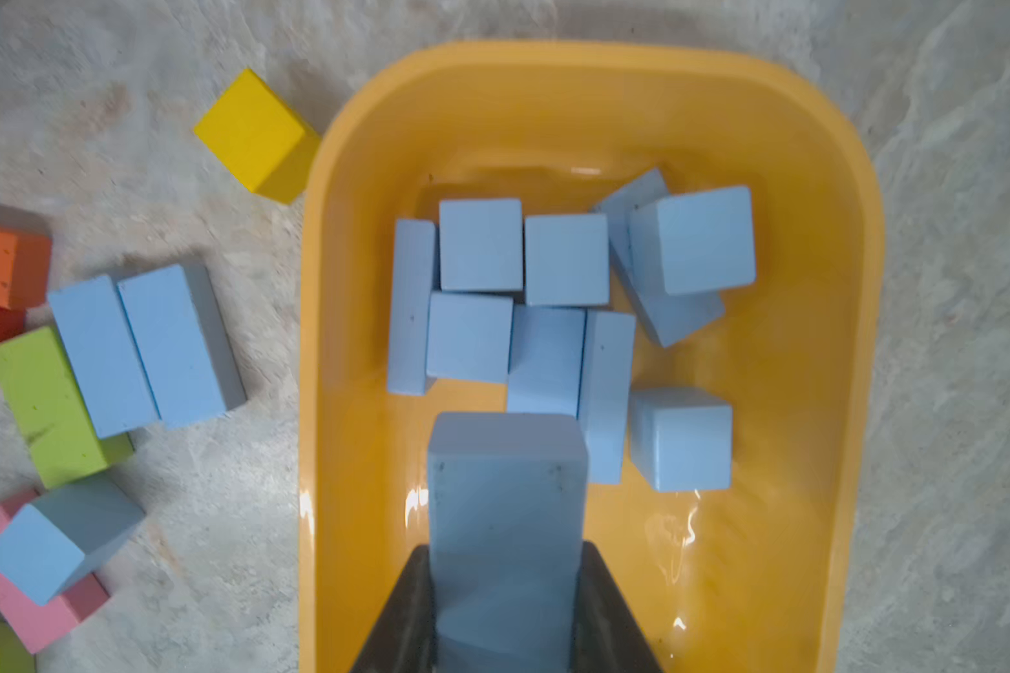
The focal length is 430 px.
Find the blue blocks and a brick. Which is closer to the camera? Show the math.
Blue blocks: pixel (563, 259), depth ≈ 15.6 cm
Brick: pixel (506, 473), depth ≈ 7.4 cm
Depths: 7.4 < 15.6
Closer: brick
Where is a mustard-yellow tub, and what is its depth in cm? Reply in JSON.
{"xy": [852, 307], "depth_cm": 12.5}
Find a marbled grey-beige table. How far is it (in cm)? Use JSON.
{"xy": [972, 105], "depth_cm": 18.1}
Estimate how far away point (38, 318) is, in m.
0.196
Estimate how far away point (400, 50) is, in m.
0.184
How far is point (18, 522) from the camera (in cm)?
17.3
